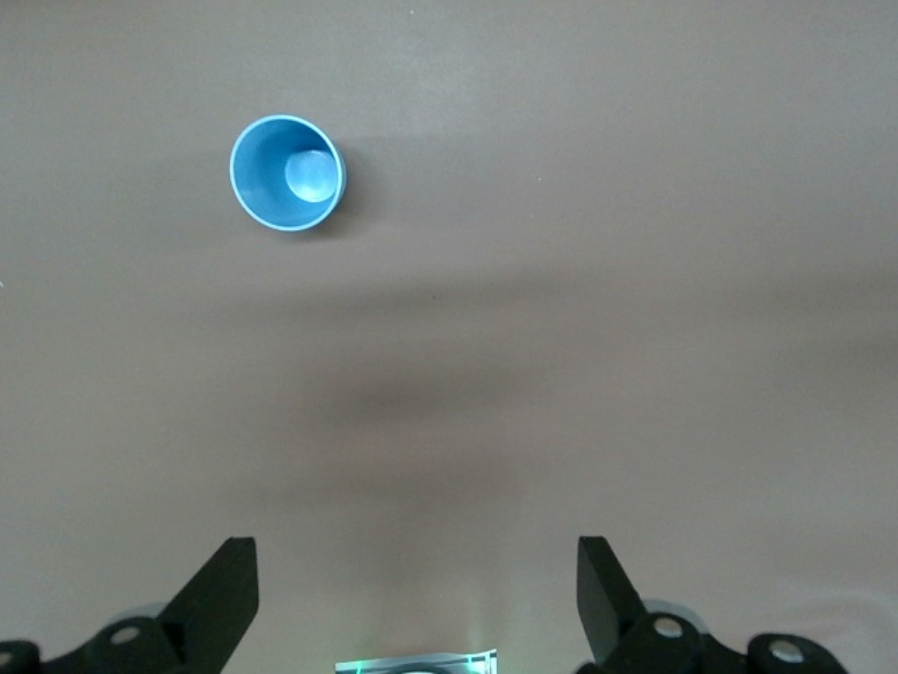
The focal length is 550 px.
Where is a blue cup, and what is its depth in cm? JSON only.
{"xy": [289, 174], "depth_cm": 47.4}
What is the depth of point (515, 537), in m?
0.608
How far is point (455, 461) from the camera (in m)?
0.573
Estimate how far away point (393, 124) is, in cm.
46.7
